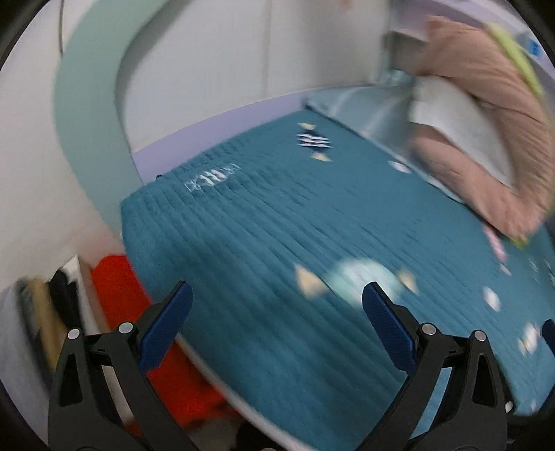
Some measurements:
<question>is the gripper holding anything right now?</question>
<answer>No, the black fingers are open with nothing between them.</answer>
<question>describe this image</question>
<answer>A wrist-camera view of open black gripper fingers above a teal patterned fabric surface, with bunched pinkish and pale cloth at the upper right and something red at the lower left.</answer>
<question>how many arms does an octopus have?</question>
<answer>eight</answer>
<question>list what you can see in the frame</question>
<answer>teal patterned fabric surface, bunched-up cloth, red item, black gripper fingers</answer>
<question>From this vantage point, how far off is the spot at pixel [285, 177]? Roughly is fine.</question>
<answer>13 inches</answer>
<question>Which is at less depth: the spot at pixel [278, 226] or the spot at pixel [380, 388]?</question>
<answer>The spot at pixel [380, 388]</answer>
